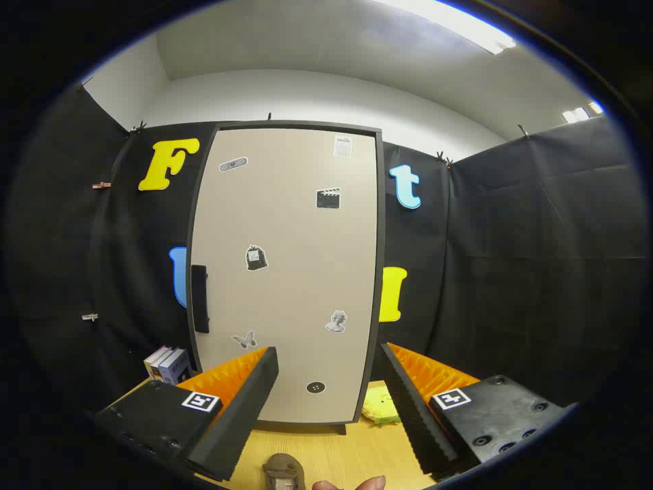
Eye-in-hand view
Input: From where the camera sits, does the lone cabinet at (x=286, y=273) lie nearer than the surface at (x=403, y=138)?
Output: Yes
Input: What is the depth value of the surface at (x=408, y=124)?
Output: I'd estimate 44.8 in.
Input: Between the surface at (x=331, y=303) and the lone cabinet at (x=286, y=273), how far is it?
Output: It comes to 4.2 in.
